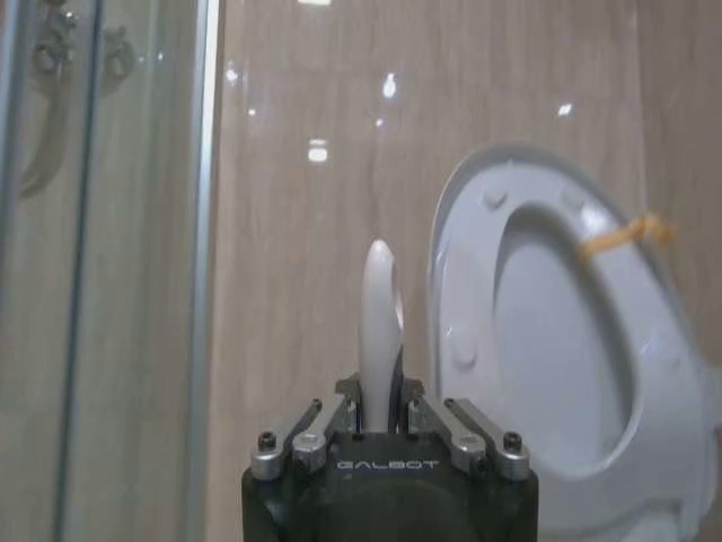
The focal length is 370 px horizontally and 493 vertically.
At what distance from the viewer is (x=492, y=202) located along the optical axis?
23.17 inches

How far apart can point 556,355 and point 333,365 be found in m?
0.431

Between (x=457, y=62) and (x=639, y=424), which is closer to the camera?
(x=639, y=424)

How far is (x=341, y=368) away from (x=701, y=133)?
90.7 cm

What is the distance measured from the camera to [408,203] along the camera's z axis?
86.7 centimetres

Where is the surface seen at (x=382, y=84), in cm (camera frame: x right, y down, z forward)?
(4.8, -35.5, 91.3)

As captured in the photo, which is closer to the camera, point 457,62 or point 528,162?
point 528,162

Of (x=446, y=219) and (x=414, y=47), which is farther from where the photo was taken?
(x=414, y=47)

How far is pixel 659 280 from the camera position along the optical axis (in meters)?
0.550

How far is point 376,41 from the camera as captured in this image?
3.047ft

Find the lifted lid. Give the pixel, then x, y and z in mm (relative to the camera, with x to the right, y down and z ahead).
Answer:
(570,340), at (333, 81, 582)

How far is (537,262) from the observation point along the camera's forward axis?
609mm

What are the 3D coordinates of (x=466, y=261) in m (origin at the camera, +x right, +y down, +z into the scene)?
(0.155, -0.013, 0.550)

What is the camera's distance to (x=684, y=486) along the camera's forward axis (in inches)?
17.82

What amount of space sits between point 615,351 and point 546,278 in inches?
5.15

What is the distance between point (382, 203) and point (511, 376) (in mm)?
431

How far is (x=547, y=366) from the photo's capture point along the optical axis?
569 millimetres

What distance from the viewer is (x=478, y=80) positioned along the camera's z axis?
3.062 ft
